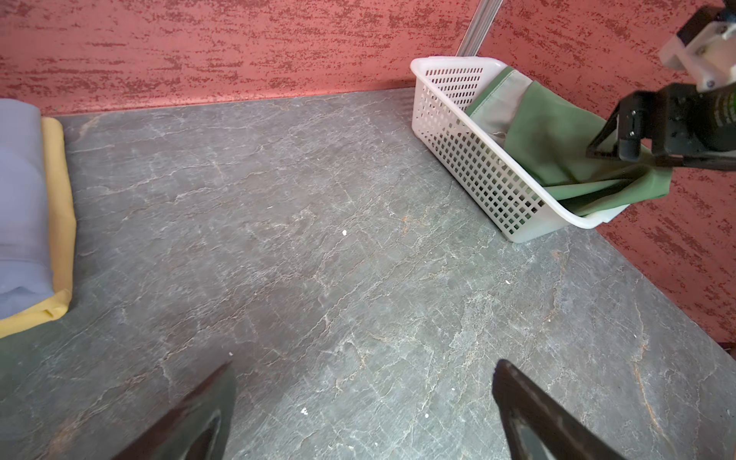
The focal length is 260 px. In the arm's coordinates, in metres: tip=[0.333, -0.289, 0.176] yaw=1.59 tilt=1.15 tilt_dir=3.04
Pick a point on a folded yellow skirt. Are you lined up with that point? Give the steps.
Folded yellow skirt: pixel (59, 199)
Spot straight below the gripper: (313, 418)
Error right in the picture ≈ -0.261 m
Error up in the picture ≈ 0.159 m
Picture right, in the arm's axes = (cos(yaw), sin(yaw)) = (cos(1.59), sin(1.59)) = (-0.019, 1.000)
Picture up, in the arm's axes = (-sin(yaw), cos(yaw)) = (-1.000, -0.019)
Move = error right * picture right + error up * picture up = -0.261 * (-0.019, 1.000) + 0.159 * (-1.000, -0.019) = (-0.154, -0.264) m
Target = tip + move = (0.333, -0.289) + (-0.154, -0.264) = (0.179, -0.553) m
Distance to move = sqrt((-0.154)^2 + (-0.264)^2) = 0.306 m
Lined up (within 0.02 m)? 0.306 >= 0.02, so no
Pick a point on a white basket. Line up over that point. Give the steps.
White basket: pixel (458, 131)
Spot straight below the gripper: (313, 418)
Error right in the picture ≈ 0.171 m
Error up in the picture ≈ 0.331 m
Picture right, in the arm's axes = (cos(yaw), sin(yaw)) = (cos(1.59), sin(1.59)) = (-0.019, 1.000)
Picture up, in the arm's axes = (-sin(yaw), cos(yaw)) = (-1.000, -0.019)
Move = error right * picture right + error up * picture up = 0.171 * (-0.019, 1.000) + 0.331 * (-1.000, -0.019) = (-0.334, 0.165) m
Target = tip + move = (0.333, -0.289) + (-0.334, 0.165) = (-0.001, -0.124) m
Distance to move = sqrt((-0.334)^2 + 0.165^2) = 0.373 m
Already lined up (within 0.02 m)? 0.373 >= 0.02, so no
